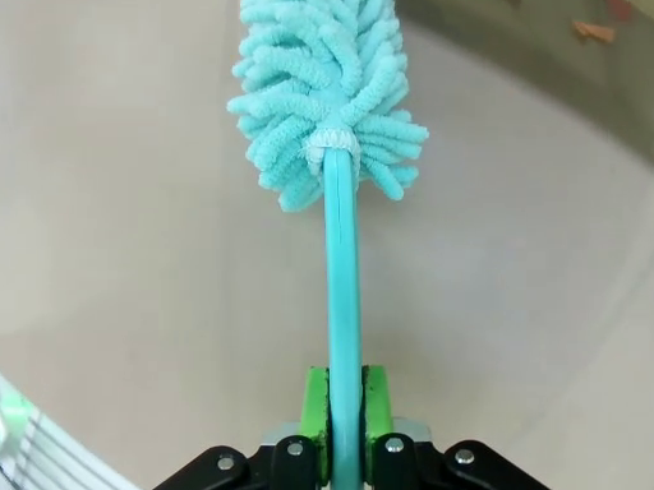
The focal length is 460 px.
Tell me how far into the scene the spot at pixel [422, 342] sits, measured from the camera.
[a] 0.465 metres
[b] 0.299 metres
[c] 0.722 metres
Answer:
b
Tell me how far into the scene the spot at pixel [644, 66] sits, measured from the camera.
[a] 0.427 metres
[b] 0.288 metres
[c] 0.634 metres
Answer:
b
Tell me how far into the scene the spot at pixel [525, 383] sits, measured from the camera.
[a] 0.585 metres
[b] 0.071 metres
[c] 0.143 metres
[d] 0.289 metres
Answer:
d
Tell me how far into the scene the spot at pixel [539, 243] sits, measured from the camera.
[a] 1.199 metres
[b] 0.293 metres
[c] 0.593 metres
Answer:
b
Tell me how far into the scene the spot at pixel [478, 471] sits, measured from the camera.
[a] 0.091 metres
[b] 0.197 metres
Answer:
a
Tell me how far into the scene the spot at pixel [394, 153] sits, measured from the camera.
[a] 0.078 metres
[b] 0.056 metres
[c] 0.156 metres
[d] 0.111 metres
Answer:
c
